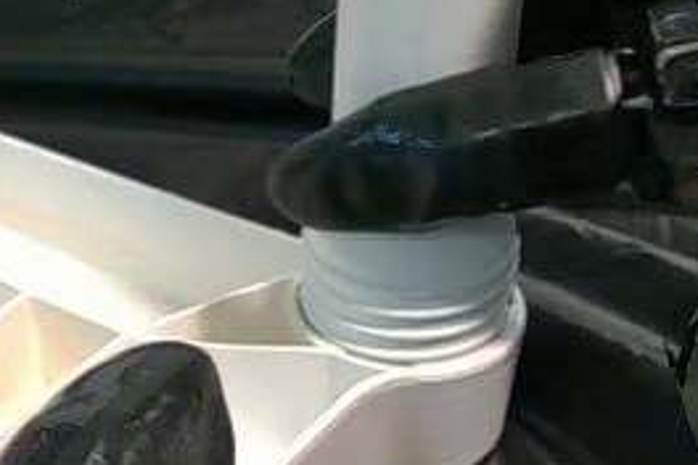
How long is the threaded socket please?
I make the threaded socket about 45 mm.
